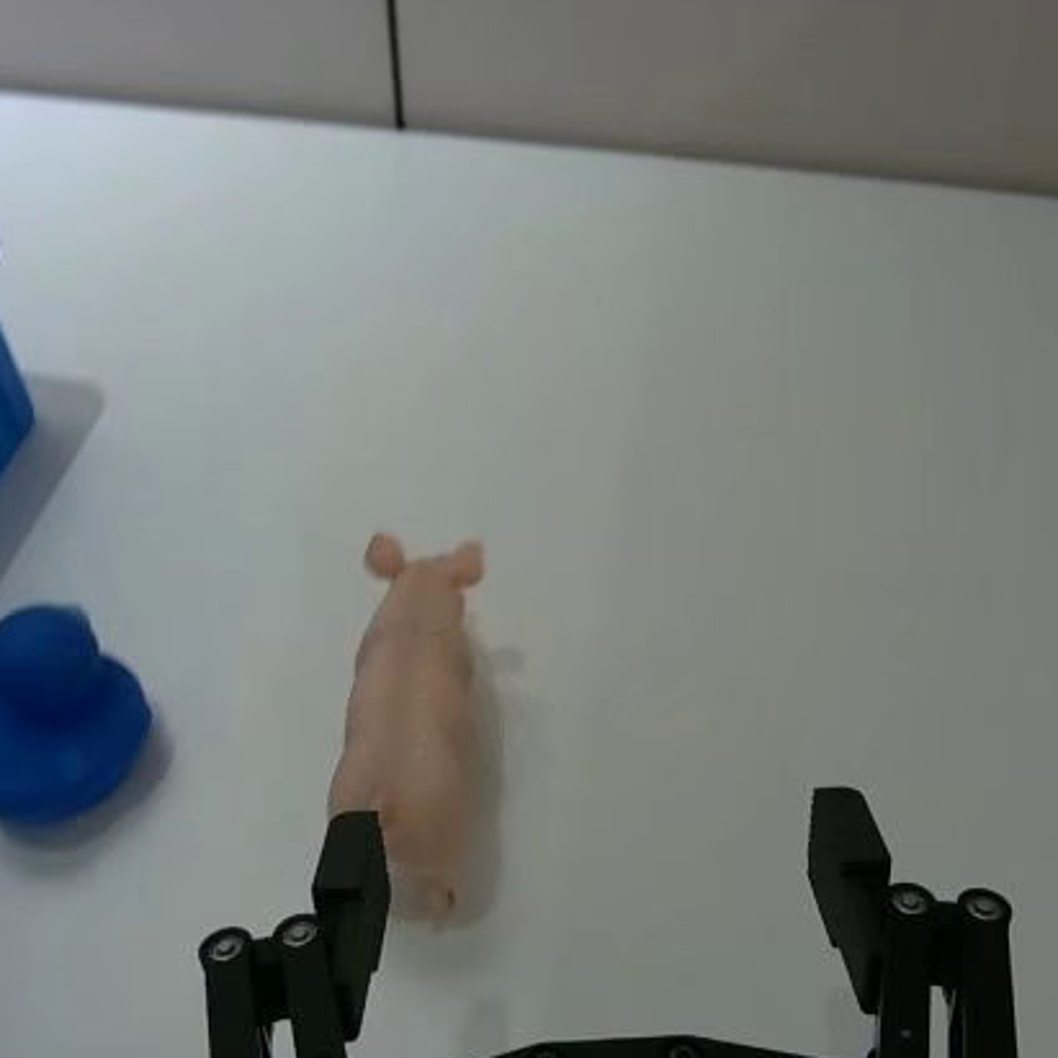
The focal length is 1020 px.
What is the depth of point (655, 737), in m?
0.287
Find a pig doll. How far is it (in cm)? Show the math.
Position in the image: (418, 727)
Endpoints: (346, 719), (469, 728)
Span in the image = sqrt((469 - 346)^2 + (728 - 719)^2) = 123 px
Physical span ≈ 2.9 cm
Depth = focal length * physical span / span in the image = 1020 * 2.9 / 123 = 24.0 cm
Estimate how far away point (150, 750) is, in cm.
27.5
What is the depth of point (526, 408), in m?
0.378
